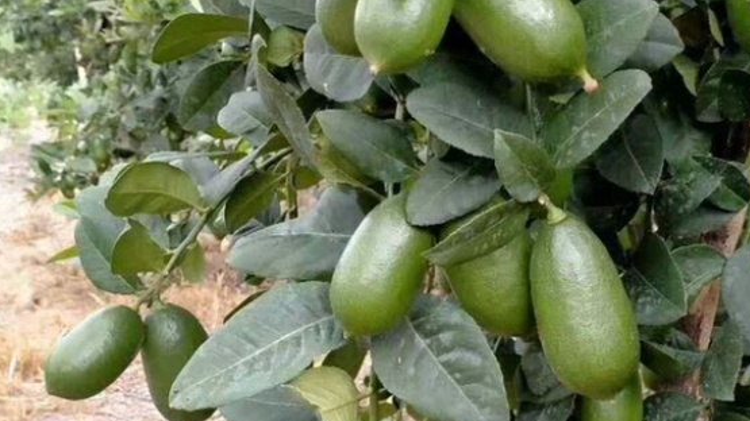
Operator: need width of the green lemon near <583, 311>
I need it in meters. Just the number.
Robot: 0.033
Operator: Measure the green lemon near <583, 311> for me, longest side. I need it in meters. Just the number.
Robot: 0.064
Operator: If I'm looking through this camera, how far away is the green lemon near <583, 311> (meters)? Just the number.
Robot: 0.574
